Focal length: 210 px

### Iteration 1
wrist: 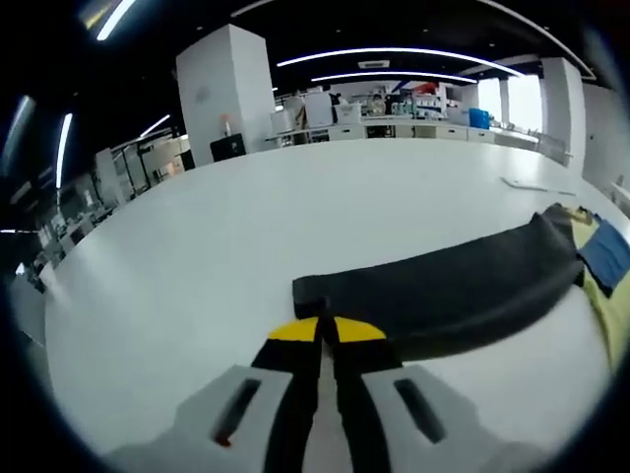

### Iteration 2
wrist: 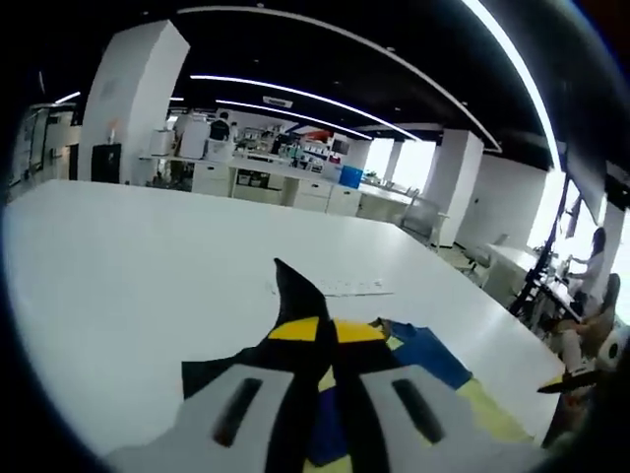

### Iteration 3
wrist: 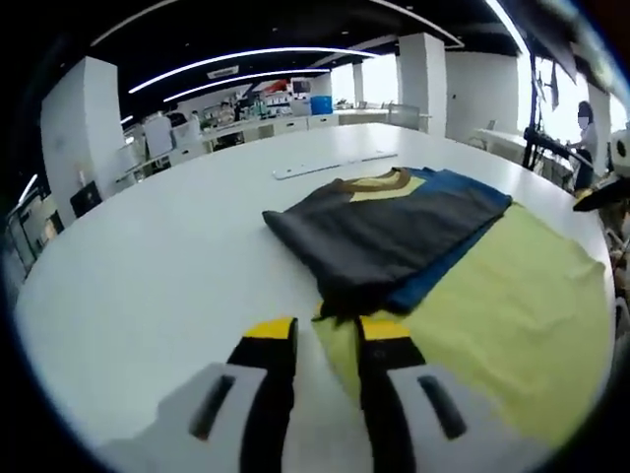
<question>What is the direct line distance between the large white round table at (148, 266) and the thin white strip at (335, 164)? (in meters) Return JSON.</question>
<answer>{"value_m": 0.38}</answer>
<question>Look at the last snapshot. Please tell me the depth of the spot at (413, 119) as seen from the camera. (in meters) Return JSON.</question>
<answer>{"value_m": 2.24}</answer>
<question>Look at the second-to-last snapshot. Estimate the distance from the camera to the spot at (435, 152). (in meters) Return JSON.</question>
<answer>{"value_m": 4.35}</answer>
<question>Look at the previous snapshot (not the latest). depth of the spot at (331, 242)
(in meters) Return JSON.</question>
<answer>{"value_m": 0.68}</answer>
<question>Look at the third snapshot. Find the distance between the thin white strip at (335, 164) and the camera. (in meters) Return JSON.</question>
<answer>{"value_m": 0.41}</answer>
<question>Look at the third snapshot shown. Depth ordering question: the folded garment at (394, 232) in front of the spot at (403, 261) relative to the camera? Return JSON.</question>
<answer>{"value": false}</answer>
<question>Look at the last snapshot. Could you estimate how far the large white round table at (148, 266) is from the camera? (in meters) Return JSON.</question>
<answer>{"value_m": 0.19}</answer>
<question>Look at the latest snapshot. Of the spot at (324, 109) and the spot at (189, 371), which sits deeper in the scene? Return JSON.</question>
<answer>{"value": "spot at (324, 109)"}</answer>
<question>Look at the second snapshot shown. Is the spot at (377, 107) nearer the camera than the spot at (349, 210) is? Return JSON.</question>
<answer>{"value": false}</answer>
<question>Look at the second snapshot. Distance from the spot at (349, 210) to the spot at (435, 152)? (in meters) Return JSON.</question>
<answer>{"value_m": 3.52}</answer>
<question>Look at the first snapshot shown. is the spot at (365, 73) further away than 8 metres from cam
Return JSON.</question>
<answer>{"value": false}</answer>
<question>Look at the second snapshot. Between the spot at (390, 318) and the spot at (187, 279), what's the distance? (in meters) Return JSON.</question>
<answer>{"value_m": 0.41}</answer>
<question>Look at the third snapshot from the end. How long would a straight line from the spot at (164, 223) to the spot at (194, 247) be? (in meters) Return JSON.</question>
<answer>{"value_m": 0.23}</answer>
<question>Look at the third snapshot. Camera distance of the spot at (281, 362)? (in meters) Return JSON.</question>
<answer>{"value_m": 0.07}</answer>
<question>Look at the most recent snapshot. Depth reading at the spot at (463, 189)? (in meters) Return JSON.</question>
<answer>{"value_m": 0.27}</answer>
